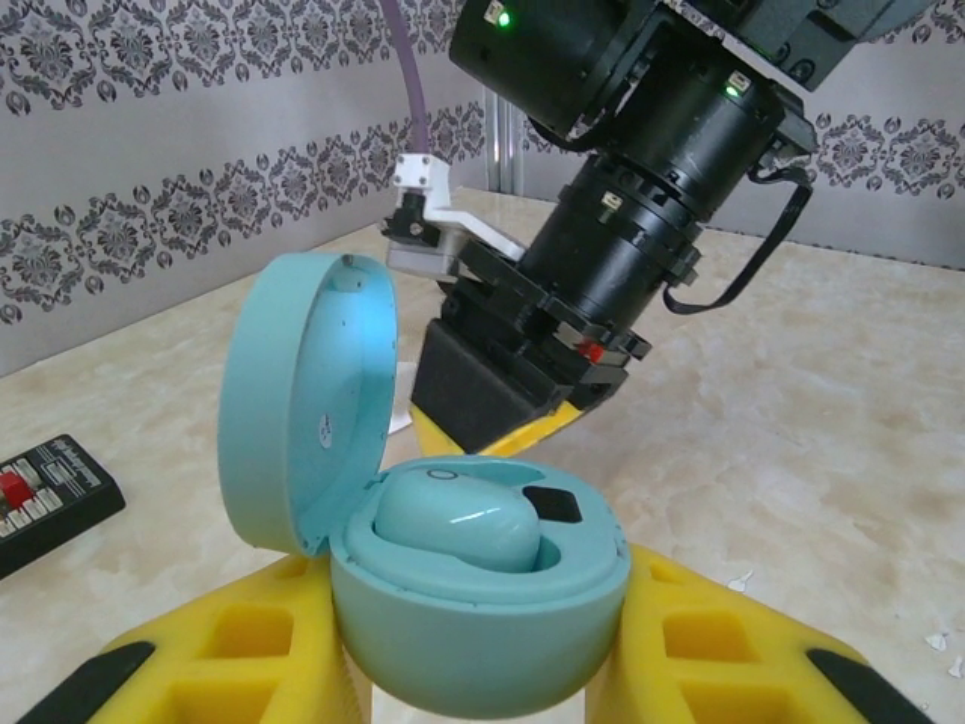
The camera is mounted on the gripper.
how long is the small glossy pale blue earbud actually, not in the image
It's about 2.1 centimeters long.
